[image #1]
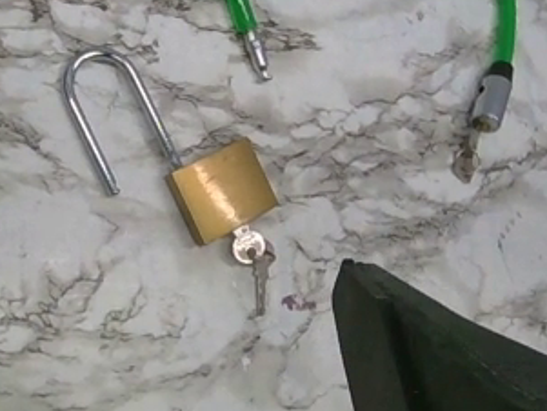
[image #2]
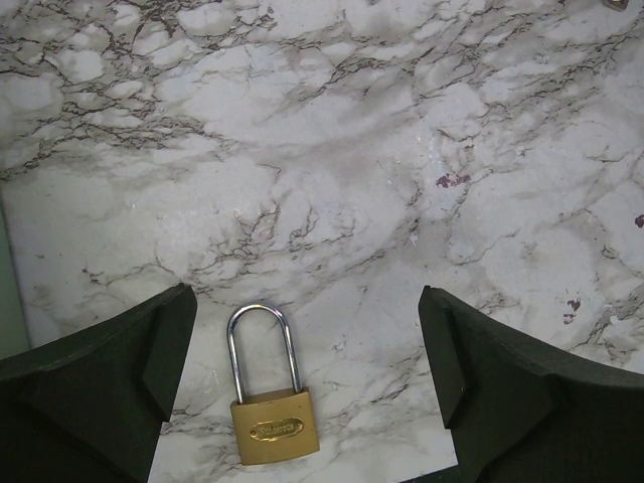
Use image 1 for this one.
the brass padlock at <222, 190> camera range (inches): 16.0
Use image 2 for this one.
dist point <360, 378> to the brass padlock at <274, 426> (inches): 2.8
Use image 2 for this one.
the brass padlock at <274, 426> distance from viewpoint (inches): 10.9
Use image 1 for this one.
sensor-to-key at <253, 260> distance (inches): 16.9
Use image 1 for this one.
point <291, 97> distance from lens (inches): 18.3
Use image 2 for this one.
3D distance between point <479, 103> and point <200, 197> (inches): 8.4
